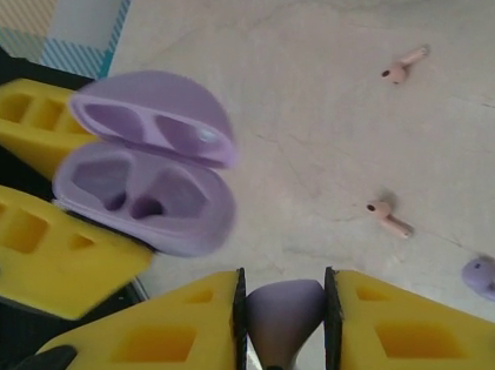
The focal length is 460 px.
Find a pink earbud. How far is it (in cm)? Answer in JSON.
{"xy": [396, 73], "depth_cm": 29.4}
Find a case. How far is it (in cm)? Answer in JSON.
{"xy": [146, 182], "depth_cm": 11.9}
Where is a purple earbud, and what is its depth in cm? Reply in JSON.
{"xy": [477, 274], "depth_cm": 24.2}
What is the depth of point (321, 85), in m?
0.353
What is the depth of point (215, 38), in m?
0.467
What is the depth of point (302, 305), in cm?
8.6
